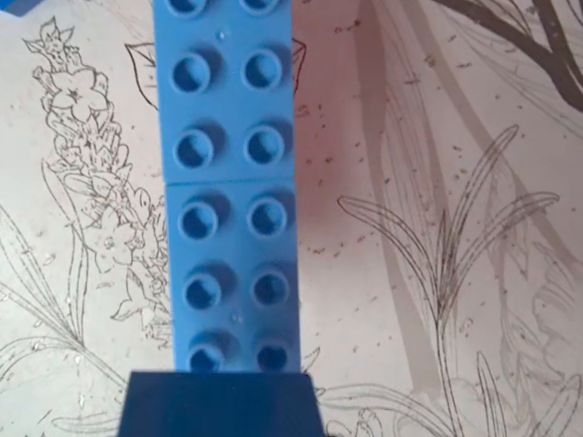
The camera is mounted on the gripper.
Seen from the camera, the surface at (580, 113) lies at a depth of 0.22 metres.
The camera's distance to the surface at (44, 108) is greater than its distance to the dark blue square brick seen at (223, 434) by 0.11 metres.
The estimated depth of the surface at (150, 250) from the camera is 0.20 metres.
